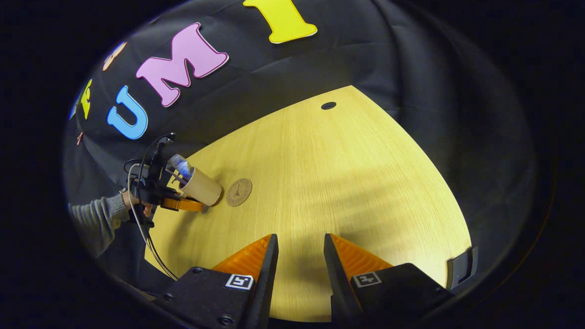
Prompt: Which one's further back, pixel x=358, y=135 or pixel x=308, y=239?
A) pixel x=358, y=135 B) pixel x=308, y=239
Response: A)

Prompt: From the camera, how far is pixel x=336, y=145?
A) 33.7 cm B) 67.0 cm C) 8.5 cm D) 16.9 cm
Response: A)

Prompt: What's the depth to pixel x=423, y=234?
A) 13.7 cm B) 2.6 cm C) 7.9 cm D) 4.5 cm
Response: A)

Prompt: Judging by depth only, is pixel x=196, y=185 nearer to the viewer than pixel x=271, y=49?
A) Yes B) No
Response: A)

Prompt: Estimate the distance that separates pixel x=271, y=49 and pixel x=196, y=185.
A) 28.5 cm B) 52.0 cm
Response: B)

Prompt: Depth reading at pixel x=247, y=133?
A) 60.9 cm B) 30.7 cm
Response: A)

